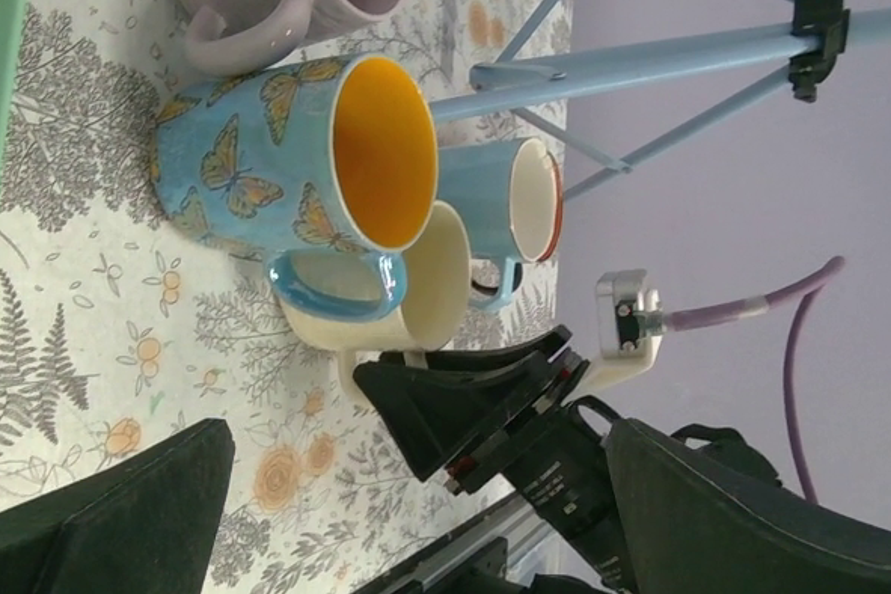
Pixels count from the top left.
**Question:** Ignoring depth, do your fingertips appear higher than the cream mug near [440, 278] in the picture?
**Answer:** no

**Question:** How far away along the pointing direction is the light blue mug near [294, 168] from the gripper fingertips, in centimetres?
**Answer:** 13.9

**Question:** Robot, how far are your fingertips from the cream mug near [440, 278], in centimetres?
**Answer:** 27.7

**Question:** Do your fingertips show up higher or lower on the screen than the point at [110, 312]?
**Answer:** lower

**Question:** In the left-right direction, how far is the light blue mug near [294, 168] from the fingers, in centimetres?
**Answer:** left by 5.3

